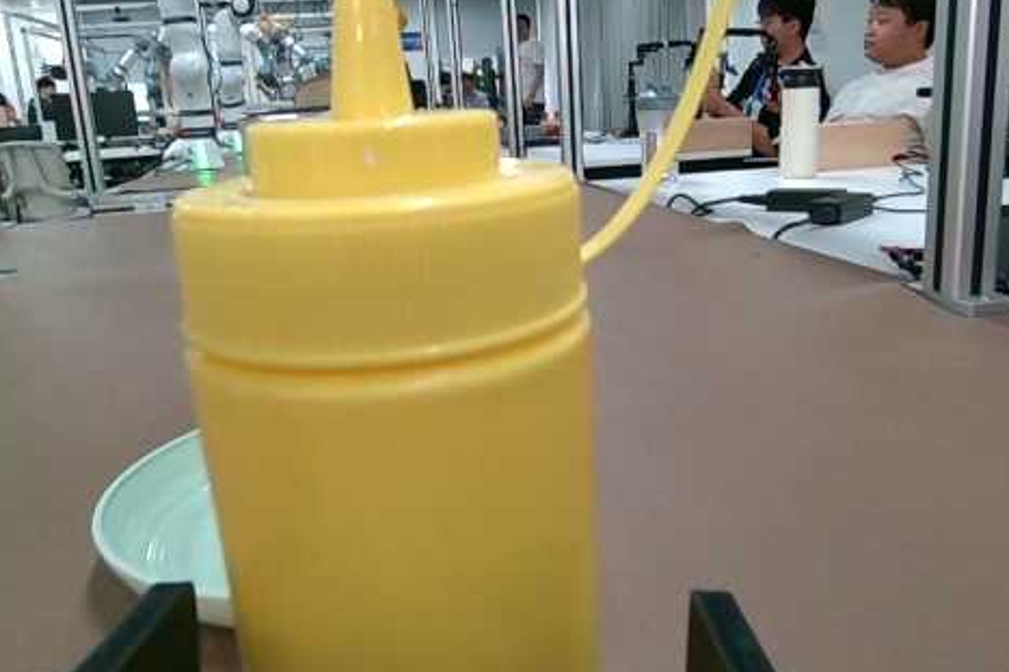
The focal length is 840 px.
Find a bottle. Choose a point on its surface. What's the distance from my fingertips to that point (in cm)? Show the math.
Where the fingertips would meet: at (451, 608), depth ≈ 16.4 cm
Bottle: at (383, 284), depth ≈ 10.1 cm
Ahead = object depth - fingertip depth = 10.1 - 16.4 = -6.3 cm
Right of the fingertips ≈ -0.4 cm
Down from the fingertips ≈ -6.2 cm
Straight-line distance = √(ahead² + right² + down²) = √((-6.3)² + (-0.4)² + (-6.2)²) = 8.8 cm
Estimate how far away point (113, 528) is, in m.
0.325
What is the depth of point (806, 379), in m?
0.510
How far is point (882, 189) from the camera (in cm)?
140.9
